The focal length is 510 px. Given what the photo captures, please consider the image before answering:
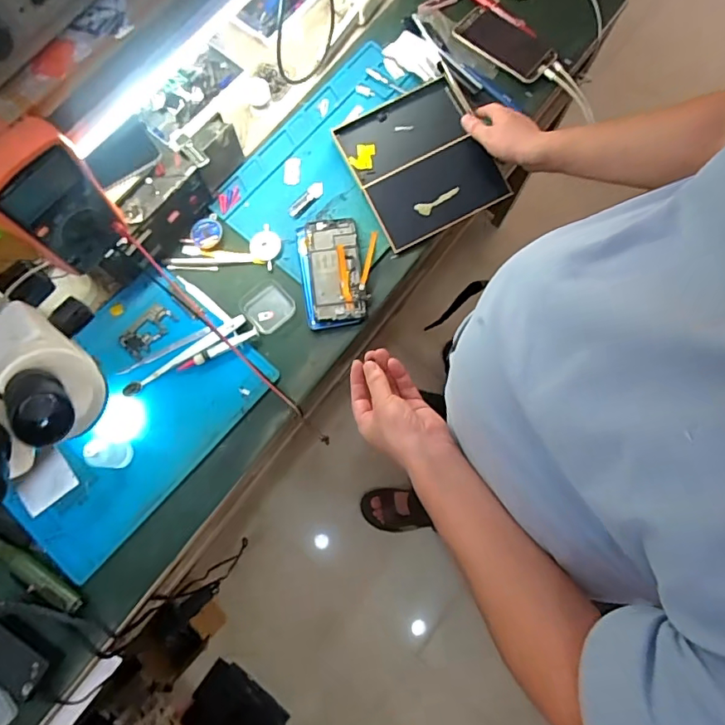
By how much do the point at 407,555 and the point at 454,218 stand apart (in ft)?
3.34

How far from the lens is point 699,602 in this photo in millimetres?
199

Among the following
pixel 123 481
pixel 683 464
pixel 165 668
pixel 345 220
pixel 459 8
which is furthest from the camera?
pixel 165 668

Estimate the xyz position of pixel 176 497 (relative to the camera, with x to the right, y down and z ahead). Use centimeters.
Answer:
(-23.3, 16.8, 64.7)

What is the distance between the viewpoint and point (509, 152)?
0.64 meters

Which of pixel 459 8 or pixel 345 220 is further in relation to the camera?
pixel 459 8

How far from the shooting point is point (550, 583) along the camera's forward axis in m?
0.40

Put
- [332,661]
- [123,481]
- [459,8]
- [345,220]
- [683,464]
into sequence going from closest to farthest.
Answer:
[683,464]
[123,481]
[345,220]
[459,8]
[332,661]

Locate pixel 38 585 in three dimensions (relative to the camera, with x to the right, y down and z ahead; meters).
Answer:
(-0.380, 0.260, 0.609)

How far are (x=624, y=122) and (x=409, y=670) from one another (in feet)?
4.40

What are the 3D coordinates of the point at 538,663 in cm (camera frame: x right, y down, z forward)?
(12.4, 21.2, 37.0)

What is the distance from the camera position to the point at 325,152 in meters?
0.74

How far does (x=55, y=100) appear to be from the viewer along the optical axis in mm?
454

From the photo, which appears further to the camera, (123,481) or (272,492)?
(272,492)

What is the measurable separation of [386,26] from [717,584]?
876 mm

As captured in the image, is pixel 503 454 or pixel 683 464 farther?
pixel 503 454

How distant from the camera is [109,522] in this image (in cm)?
64.4

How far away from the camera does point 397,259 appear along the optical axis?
0.71m

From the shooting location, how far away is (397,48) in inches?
30.14

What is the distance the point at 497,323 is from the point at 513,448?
0.322 ft

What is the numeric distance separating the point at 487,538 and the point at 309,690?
3.697ft

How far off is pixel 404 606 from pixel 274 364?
991 mm

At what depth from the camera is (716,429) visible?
210 mm
